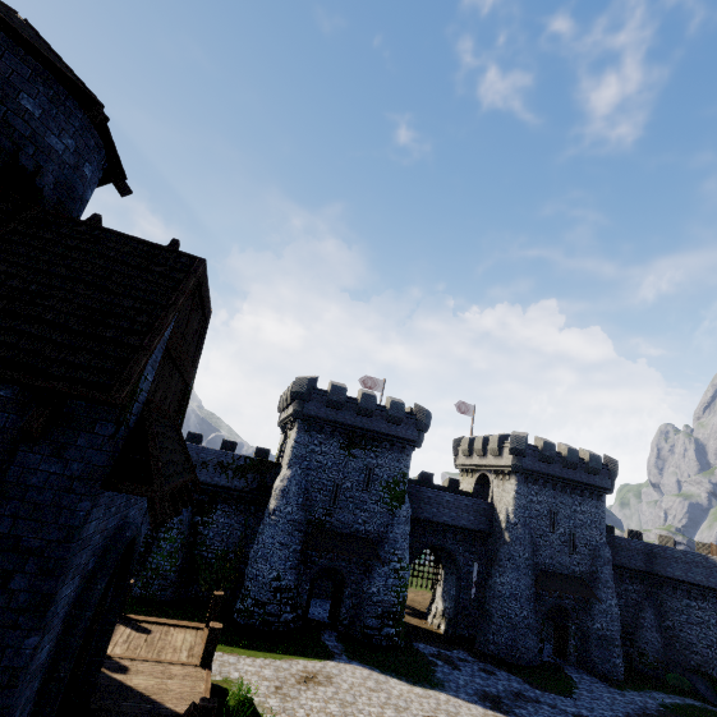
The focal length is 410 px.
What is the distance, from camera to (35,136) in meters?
7.71

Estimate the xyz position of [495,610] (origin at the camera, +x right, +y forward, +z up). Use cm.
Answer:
(1093, 3331, -2012)

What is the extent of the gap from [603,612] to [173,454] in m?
40.6

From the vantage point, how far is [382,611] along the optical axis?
98.0 ft

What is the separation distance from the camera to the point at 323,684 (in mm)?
20890

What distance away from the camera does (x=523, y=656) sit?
31569 mm

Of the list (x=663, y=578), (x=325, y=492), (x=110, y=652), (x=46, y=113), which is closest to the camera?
(x=46, y=113)

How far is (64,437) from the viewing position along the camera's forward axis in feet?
17.4

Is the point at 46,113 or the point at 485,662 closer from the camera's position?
the point at 46,113

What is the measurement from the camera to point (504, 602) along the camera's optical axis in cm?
3310

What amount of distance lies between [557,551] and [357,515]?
1841 centimetres

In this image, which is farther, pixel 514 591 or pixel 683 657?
pixel 683 657

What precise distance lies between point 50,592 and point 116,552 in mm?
2214

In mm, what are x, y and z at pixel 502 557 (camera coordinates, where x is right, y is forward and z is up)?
(12114, 34839, -16730)

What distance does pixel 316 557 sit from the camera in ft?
98.6

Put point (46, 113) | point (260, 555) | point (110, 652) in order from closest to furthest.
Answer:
point (46, 113) < point (110, 652) < point (260, 555)

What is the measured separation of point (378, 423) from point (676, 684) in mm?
32715

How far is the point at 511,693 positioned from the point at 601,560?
16.4m

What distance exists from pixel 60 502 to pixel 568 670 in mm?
40385

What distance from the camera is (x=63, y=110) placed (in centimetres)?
814

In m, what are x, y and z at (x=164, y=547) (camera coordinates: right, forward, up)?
(-13.52, 28.83, -13.16)

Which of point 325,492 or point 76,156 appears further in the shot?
point 325,492

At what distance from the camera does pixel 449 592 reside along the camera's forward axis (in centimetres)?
3702
